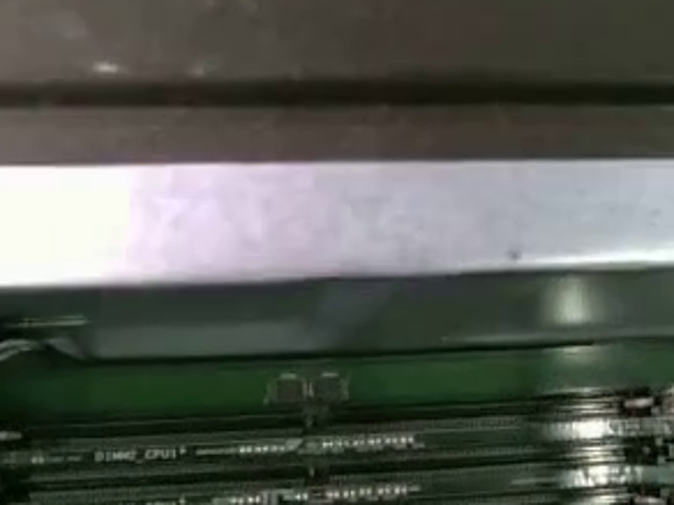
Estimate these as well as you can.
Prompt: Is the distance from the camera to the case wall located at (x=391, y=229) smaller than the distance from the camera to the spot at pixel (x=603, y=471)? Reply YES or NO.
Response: YES.

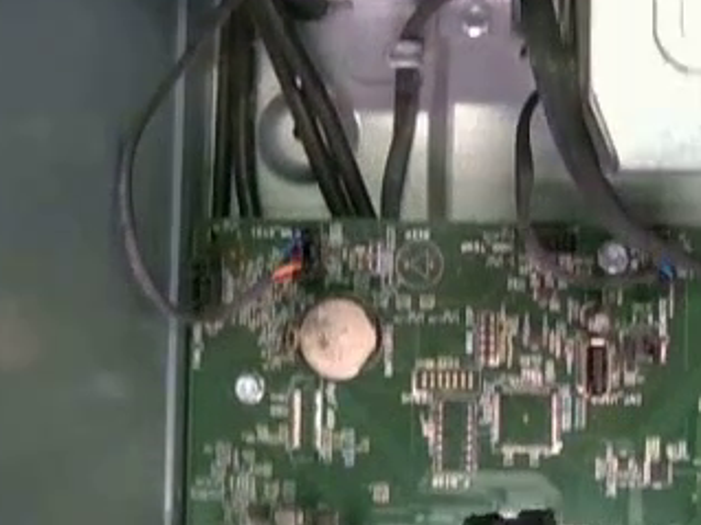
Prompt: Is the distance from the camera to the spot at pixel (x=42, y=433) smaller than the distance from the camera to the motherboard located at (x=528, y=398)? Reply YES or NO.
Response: YES.

